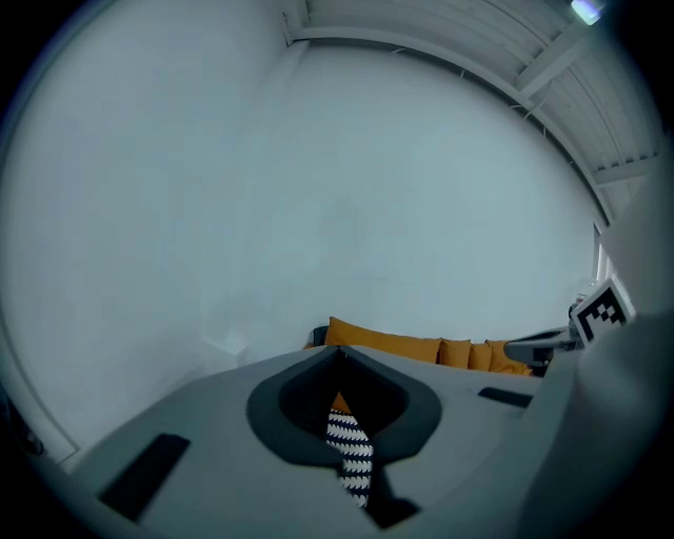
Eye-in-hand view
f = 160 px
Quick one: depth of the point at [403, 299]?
Maybe 29.6 in.

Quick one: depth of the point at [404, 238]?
Maybe 28.7 in.

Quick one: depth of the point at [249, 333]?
Maybe 31.9 in.

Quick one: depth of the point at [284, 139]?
Maybe 27.9 in.

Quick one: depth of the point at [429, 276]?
Maybe 28.9 in.

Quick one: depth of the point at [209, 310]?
Maybe 30.3 in.

